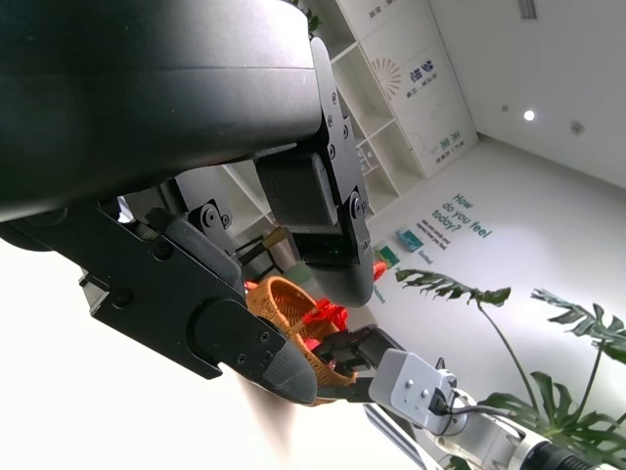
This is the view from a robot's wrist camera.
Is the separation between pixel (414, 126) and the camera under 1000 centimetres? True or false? true
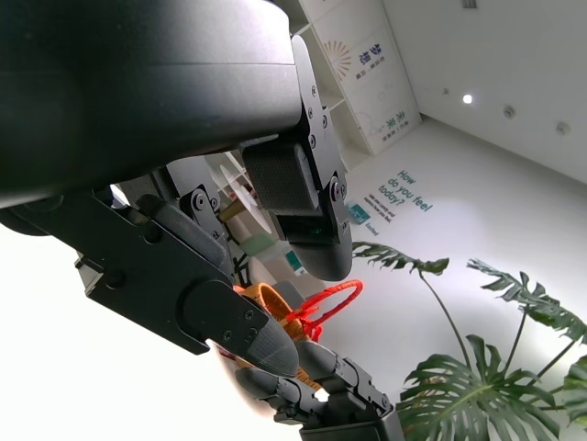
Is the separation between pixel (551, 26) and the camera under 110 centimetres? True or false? false
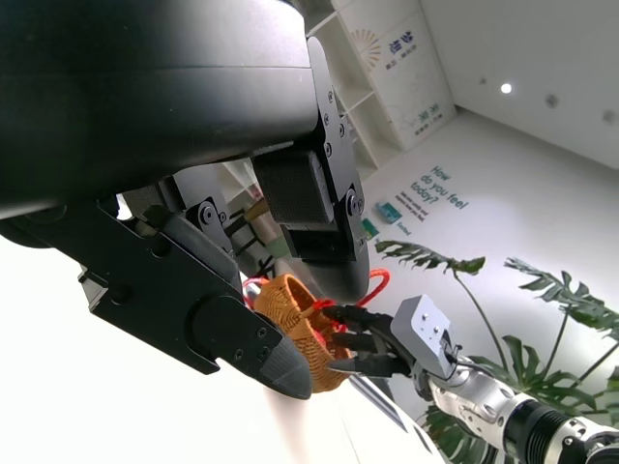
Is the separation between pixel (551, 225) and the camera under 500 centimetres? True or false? true
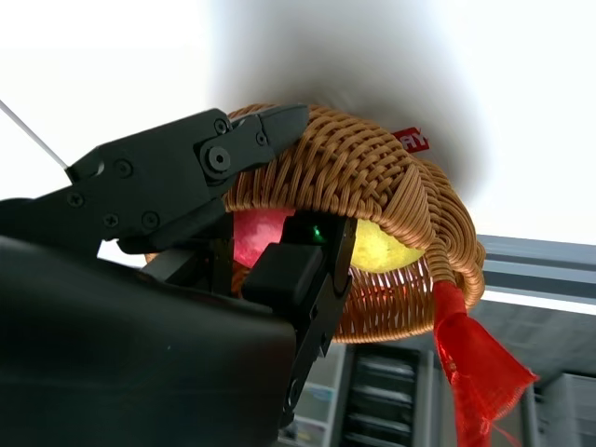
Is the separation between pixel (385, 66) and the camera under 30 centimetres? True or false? true
